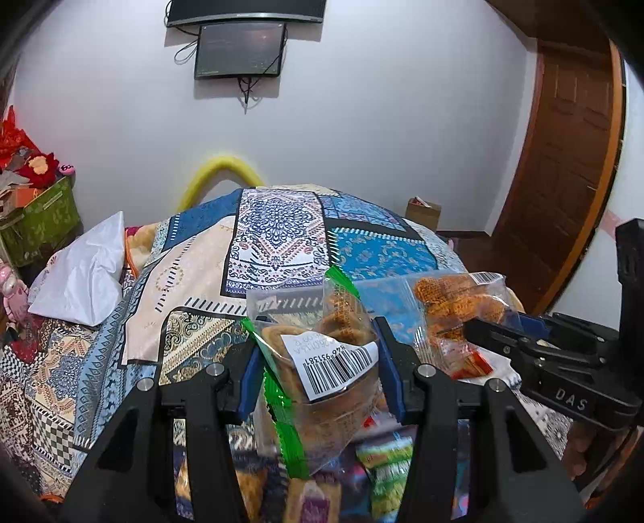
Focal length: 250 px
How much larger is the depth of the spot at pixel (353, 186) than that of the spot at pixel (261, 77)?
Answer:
Approx. 0.49m
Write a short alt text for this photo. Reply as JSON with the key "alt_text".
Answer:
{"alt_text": "A black gripper over packaged snacks in front of a bed with a patterned patchwork cover, with a brown door in the background"}
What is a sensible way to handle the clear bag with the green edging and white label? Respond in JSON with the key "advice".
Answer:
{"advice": "Grip the bag gently and lift it slowly, so the plastic doesn't tear and the contents aren't crushed"}
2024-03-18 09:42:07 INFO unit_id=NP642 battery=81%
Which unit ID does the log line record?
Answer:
The log line records the unit ID NP642.
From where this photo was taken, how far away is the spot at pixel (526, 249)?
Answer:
Approx. 1.49m
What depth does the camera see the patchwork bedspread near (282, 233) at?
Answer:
Approx. 0.43m
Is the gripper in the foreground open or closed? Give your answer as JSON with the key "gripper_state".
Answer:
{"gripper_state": "open"}
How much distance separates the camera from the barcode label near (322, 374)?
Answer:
Approx. 0.09m
